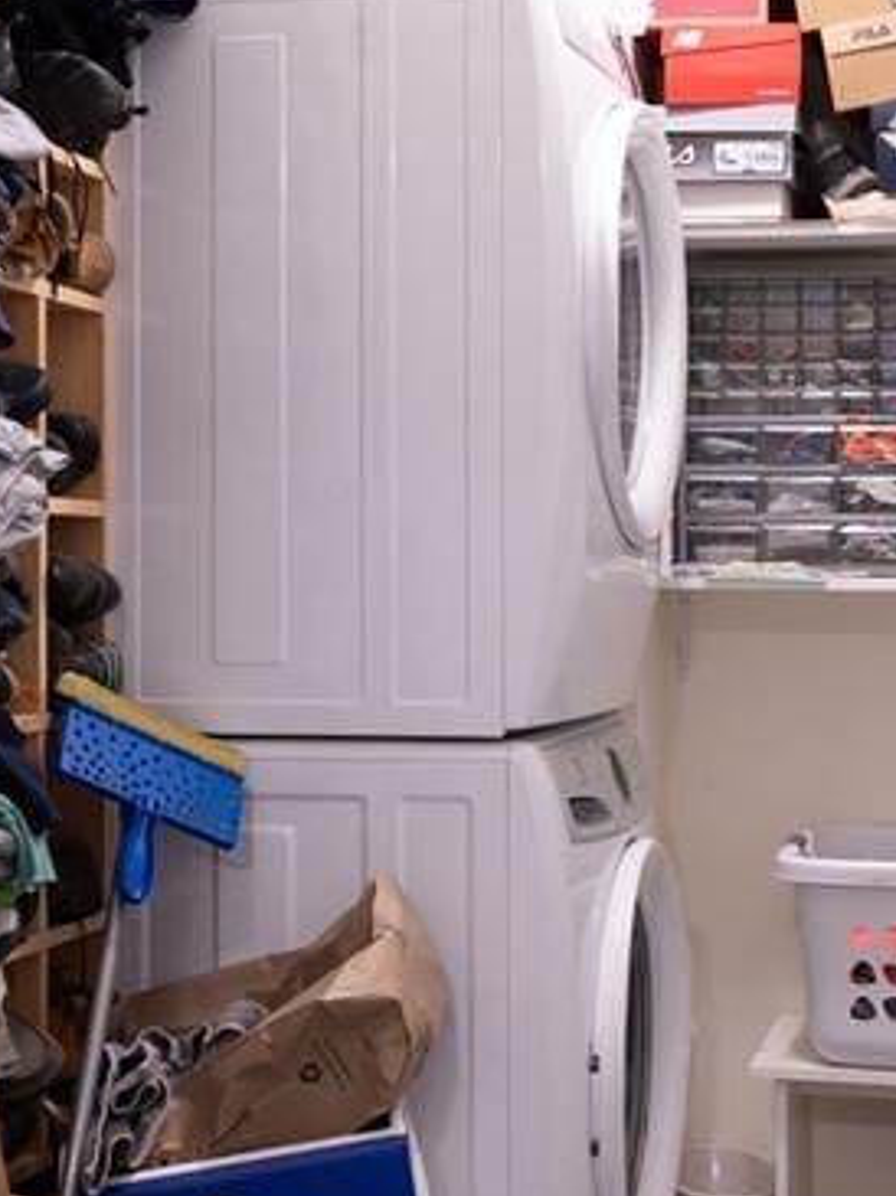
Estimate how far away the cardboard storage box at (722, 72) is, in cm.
370.5
